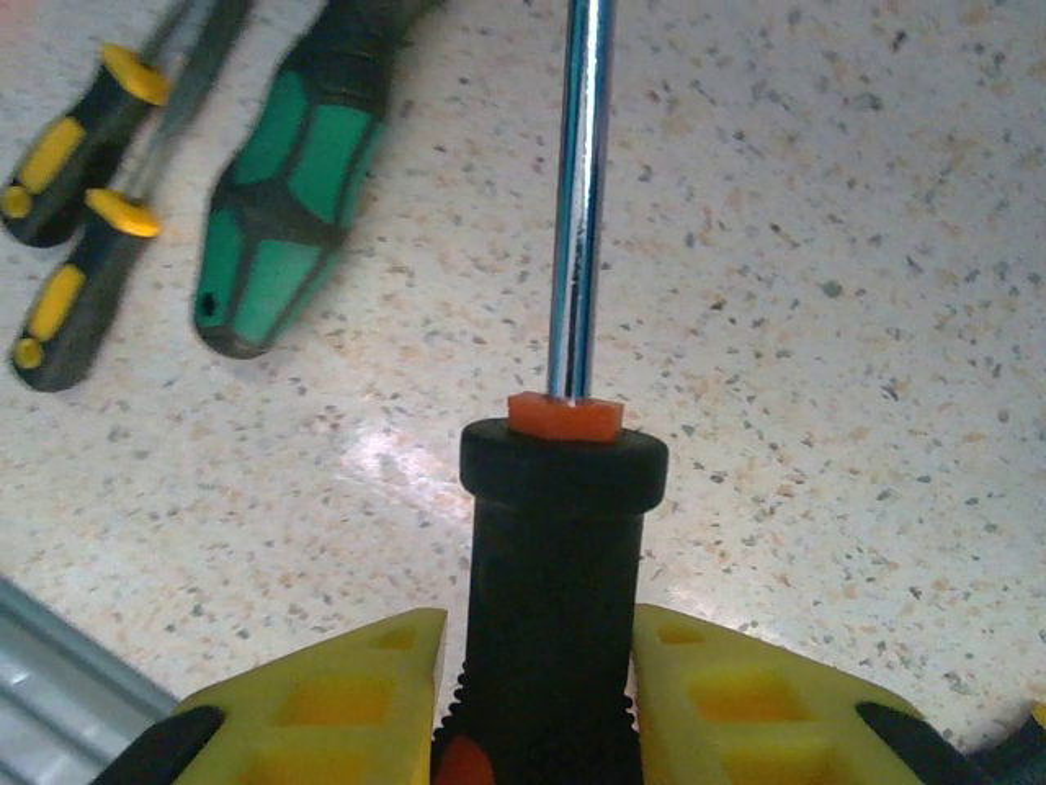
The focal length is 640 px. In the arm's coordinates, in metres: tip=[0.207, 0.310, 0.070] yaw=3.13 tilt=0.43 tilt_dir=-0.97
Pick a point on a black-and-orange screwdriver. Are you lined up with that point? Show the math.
Black-and-orange screwdriver: pixel (556, 540)
Going straight down, the gripper lands at: (534, 636)
Gap right in the picture: about 0.008 m
Gap up in the picture: about 0.022 m
Picture right, in the arm's axes = (cos(yaw), sin(yaw)) = (cos(3.13), sin(3.13)) = (-1.000, 0.012)
Picture up, in the arm's axes = (-sin(yaw), cos(yaw)) = (-0.012, -1.000)
Move = gap right * picture right + gap up * picture up = 0.008 * (-1.000, 0.012) + 0.022 * (-0.012, -1.000) = (-0.008, -0.022) m
Target = tip + move = (0.207, 0.310) + (-0.008, -0.022) = (0.199, 0.288) m
Length of the move = sqrt((-0.008)^2 + (-0.022)^2) = 0.023 m
Lined up (within 0.02 m)? 0.023 >= 0.02, so no
